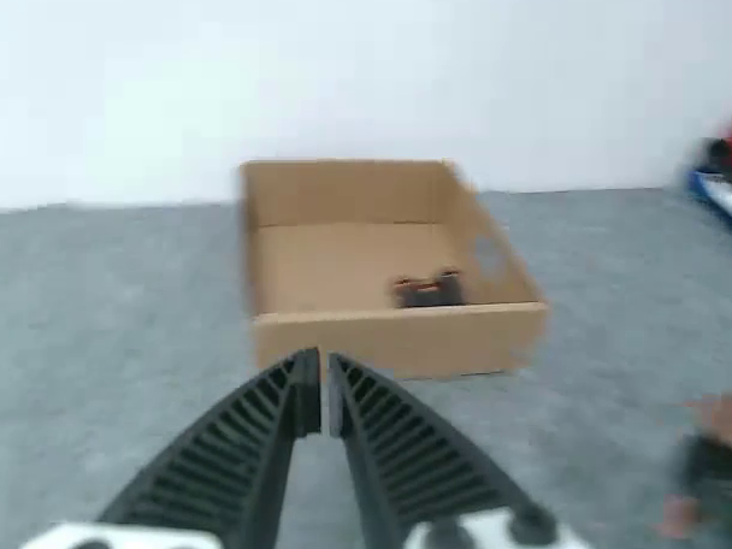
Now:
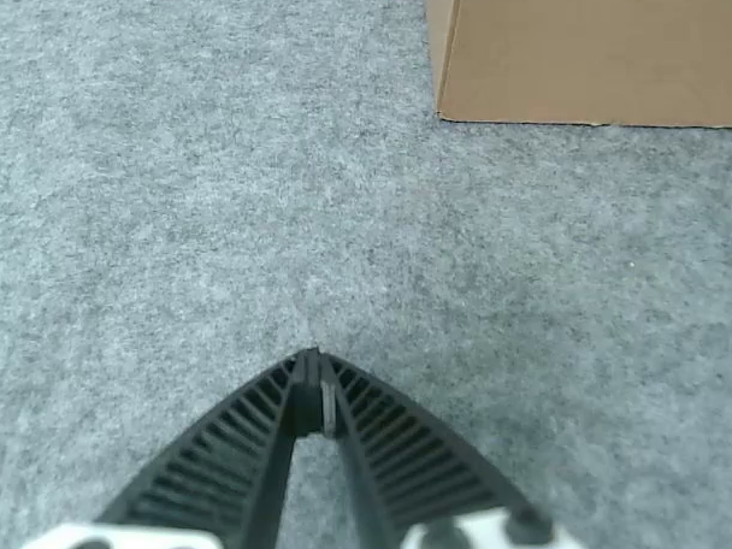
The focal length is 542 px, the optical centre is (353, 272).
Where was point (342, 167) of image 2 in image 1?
hidden
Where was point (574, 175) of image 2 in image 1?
hidden
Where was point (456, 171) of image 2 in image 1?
hidden
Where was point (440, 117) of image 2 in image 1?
hidden
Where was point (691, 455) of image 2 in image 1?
out of view
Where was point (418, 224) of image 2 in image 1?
hidden
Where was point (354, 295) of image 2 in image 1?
hidden
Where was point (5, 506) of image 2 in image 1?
out of view
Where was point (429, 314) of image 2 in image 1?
hidden
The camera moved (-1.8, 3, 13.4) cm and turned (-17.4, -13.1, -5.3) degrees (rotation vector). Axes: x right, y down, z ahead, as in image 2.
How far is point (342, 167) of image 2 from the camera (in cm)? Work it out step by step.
In image 1: hidden, so can't triangulate
Estimated depth: about 22.4 cm
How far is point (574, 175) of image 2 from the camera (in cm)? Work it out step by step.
In image 1: hidden, so can't triangulate
Estimated depth: about 22.2 cm
